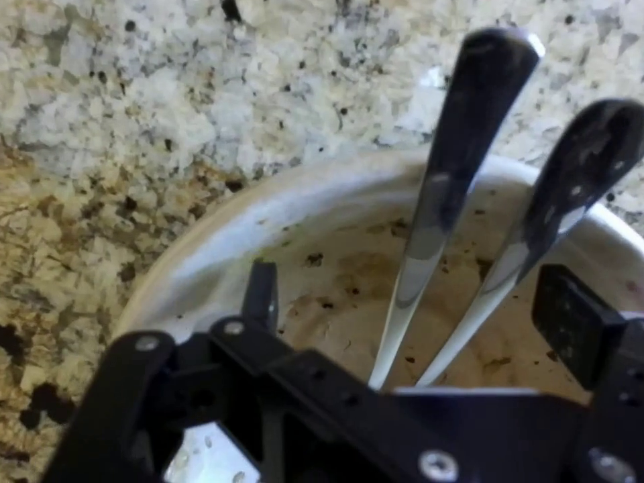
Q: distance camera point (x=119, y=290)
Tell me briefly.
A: From the lens, point (x=119, y=290) is about 21.9cm away.
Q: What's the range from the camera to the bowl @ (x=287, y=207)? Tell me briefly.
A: In this image, the depth of the bowl @ (x=287, y=207) is roughly 14.6cm.
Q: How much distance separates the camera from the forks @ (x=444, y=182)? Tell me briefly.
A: Measured from the camera, the forks @ (x=444, y=182) is 13.3cm away.
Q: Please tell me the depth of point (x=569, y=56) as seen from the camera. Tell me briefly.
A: From the viewpoint of this photo, point (x=569, y=56) is 19.5cm away.
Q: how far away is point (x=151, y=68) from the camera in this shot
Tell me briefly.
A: The range from the camera to point (x=151, y=68) is 20.0cm.
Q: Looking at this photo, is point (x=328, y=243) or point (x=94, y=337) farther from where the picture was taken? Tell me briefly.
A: Measured from the camera, the farther of point (x=328, y=243) and point (x=94, y=337) is point (x=94, y=337).
